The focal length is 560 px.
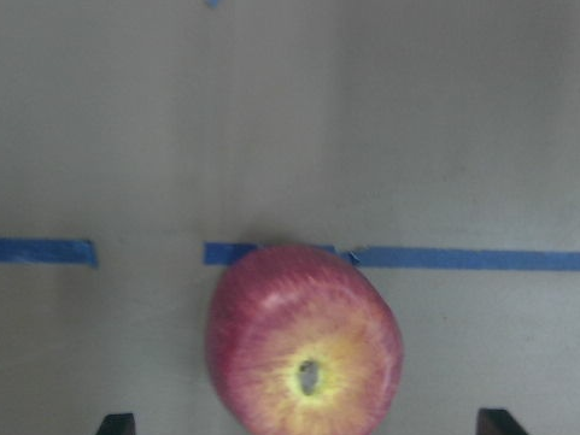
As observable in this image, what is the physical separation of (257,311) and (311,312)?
0.73 inches

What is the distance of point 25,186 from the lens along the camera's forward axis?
214mm

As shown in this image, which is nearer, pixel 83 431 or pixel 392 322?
pixel 392 322

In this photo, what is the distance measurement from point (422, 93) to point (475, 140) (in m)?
0.035

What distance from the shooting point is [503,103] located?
0.863ft

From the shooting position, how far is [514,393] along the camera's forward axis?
0.294 meters

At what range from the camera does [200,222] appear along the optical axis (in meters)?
0.235

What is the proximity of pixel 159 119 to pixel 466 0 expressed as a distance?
143 millimetres

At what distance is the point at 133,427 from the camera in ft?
0.465

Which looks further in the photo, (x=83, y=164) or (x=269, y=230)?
(x=269, y=230)

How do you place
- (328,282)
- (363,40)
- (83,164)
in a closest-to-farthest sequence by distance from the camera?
(328,282)
(83,164)
(363,40)

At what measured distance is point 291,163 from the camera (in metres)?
0.241

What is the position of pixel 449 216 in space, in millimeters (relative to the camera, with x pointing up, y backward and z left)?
(1, -266, -74)

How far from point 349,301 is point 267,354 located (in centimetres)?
3.4

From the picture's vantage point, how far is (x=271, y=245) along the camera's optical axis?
0.807 feet

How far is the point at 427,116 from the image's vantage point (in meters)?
0.254

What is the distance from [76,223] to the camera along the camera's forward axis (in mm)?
222

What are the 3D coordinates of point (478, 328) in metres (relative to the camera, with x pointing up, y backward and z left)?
(-0.055, -0.281, -0.093)

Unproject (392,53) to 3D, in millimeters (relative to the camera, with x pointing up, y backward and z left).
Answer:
(71, -245, -44)

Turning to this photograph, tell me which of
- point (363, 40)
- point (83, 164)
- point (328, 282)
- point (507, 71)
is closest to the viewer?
point (328, 282)

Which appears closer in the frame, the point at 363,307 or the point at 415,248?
the point at 363,307

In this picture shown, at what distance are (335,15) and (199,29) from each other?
0.057 meters
